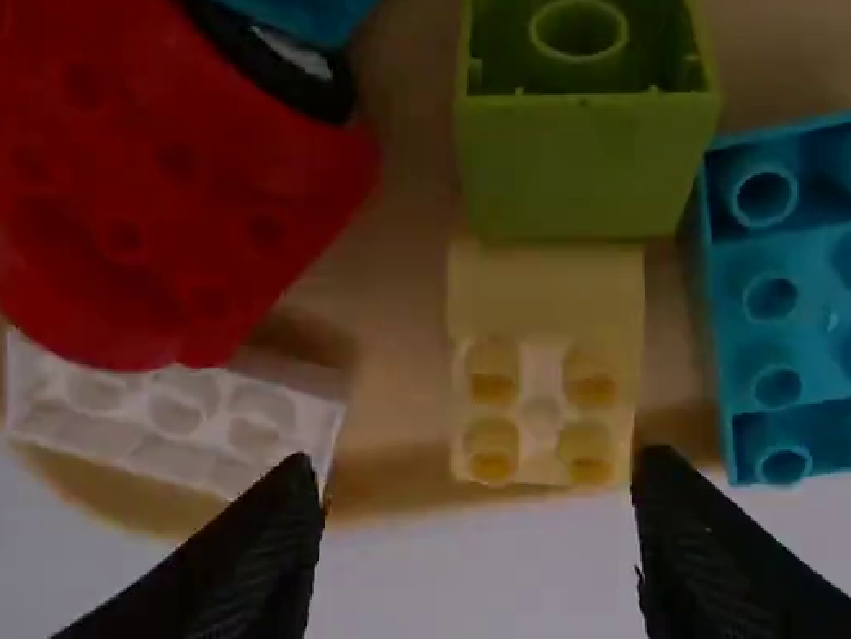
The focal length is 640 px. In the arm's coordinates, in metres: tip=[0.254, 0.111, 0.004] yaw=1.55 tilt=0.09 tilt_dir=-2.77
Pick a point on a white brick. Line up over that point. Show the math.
White brick: pixel (170, 419)
Going straight down, the gripper lands at: (482, 416)
Error right in the image ~ -0.061 m
Error up in the image ~ -0.007 m
Image right, in the arm's axes = (cos(yaw), sin(yaw)) = (cos(1.55), sin(1.55)) = (0.021, 1.000)
Image up, in the arm's axes = (-sin(yaw), cos(yaw)) = (-1.000, 0.021)
Move = error right * image right + error up * image up = -0.061 * (0.021, 1.000) + (-0.007) * (-1.000, 0.021) = (0.006, -0.061) m
New position = tip + move = (0.254, 0.111) + (0.006, -0.061) = (0.260, 0.050) m
Length of the move = sqrt(0.006**2 + (-0.061)**2) = 0.061 m
Lined up before moving (within 0.02 m)? 0.061 >= 0.02, so no
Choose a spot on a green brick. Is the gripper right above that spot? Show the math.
Green brick: pixel (587, 165)
Going straight down, the gripper lands at: (482, 416)
Error right in the image ~ 0.014 m
Error up in the image ~ 0.046 m
Image right, in the arm's axes = (cos(yaw), sin(yaw)) = (cos(1.55), sin(1.55)) = (0.021, 1.000)
Image up, in the arm's axes = (-sin(yaw), cos(yaw)) = (-1.000, 0.021)
Move = error right * image right + error up * image up = 0.014 * (0.021, 1.000) + 0.046 * (-1.000, 0.021) = (-0.046, 0.015) m
New position = tip + move = (0.254, 0.111) + (-0.046, 0.015) = (0.208, 0.126) m
Length of the move = sqrt((-0.046)**2 + 0.015**2) = 0.048 m
Lined up (within 0.02 m)? 0.048 >= 0.02, so no
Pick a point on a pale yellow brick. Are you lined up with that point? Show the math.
Pale yellow brick: pixel (546, 411)
Going straight down, the gripper lands at: (482, 416)
Error right in the image ~ 0.011 m
Error up in the image ~ 0.001 m
Image right, in the arm's axes = (cos(yaw), sin(yaw)) = (cos(1.55), sin(1.55)) = (0.021, 1.000)
Image up, in the arm's axes = (-sin(yaw), cos(yaw)) = (-1.000, 0.021)
Move = error right * image right + error up * image up = 0.011 * (0.021, 1.000) + 0.001 * (-1.000, 0.021) = (-0.001, 0.011) m
New position = tip + move = (0.254, 0.111) + (-0.001, 0.011) = (0.253, 0.122) m
Length of the move = sqrt((-0.001)**2 + 0.011**2) = 0.011 m
Lined up (within 0.02 m)? 0.011 < 0.02, so yes
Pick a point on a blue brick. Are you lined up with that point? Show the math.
Blue brick: pixel (824, 290)
Going straight down, the gripper lands at: (482, 416)
Error right in the image ~ 0.051 m
Error up in the image ~ 0.026 m
Image right, in the arm's axes = (cos(yaw), sin(yaw)) = (cos(1.55), sin(1.55)) = (0.021, 1.000)
Image up, in the arm's axes = (-sin(yaw), cos(yaw)) = (-1.000, 0.021)
Move = error right * image right + error up * image up = 0.051 * (0.021, 1.000) + 0.026 * (-1.000, 0.021) = (-0.025, 0.052) m
New position = tip + move = (0.254, 0.111) + (-0.025, 0.052) = (0.229, 0.163) m
Length of the move = sqrt((-0.025)**2 + 0.052**2) = 0.058 m
Lined up (within 0.02 m)? 0.058 >= 0.02, so no
